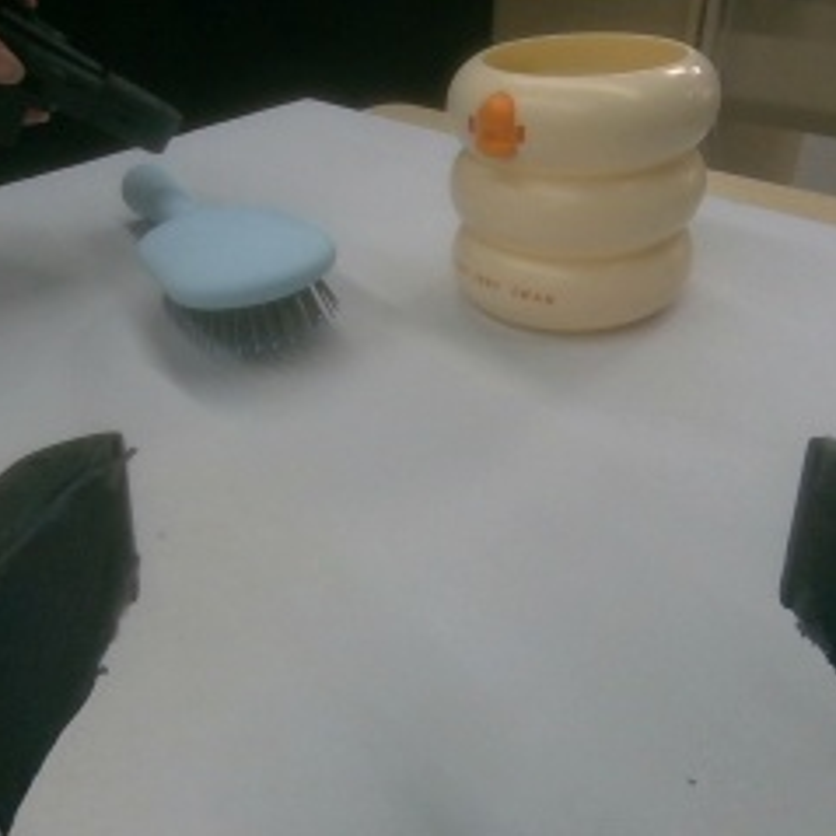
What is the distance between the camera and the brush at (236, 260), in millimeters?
The camera is 305 millimeters from the brush at (236, 260).
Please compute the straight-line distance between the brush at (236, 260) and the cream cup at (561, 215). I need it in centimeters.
The distance is about 12.8 centimeters.
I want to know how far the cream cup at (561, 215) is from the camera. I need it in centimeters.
That's 28.5 centimeters.
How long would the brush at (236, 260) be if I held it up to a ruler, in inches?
That's around 3.5 inches.
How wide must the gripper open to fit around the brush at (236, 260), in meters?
I'd say 0.060 meters.
